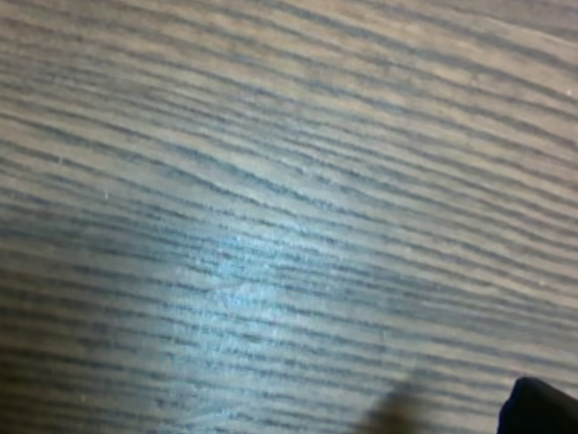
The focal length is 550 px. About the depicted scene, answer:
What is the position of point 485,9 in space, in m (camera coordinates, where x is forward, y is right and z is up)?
(0.153, 0.051, 0.055)

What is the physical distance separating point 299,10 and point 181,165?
5.0cm

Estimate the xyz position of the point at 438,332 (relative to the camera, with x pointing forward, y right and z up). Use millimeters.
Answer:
(127, 33, -26)

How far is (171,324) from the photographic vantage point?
4.27 inches

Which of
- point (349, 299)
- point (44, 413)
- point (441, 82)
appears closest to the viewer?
point (44, 413)

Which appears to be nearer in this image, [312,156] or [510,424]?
[510,424]

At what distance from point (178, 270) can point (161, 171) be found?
0.071 feet

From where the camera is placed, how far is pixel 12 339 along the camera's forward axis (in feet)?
0.32

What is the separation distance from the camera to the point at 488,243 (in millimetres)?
137

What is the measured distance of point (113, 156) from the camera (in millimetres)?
112

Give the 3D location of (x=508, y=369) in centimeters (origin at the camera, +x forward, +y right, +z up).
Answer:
(13.1, 4.9, -3.5)

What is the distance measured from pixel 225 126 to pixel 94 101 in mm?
29

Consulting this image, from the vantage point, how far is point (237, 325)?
0.370ft

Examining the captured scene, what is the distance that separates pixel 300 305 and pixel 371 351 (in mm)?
18

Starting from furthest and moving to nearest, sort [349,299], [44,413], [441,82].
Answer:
[441,82], [349,299], [44,413]

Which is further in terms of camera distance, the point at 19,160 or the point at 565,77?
the point at 565,77

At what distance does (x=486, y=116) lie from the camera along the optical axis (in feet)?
0.47

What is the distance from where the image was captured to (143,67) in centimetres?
11.8

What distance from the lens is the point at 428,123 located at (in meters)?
0.14

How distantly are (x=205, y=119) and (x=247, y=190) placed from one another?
0.060ft

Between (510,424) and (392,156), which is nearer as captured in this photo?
(510,424)

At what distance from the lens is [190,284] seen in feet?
0.36

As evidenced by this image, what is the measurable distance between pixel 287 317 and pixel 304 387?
1.5cm
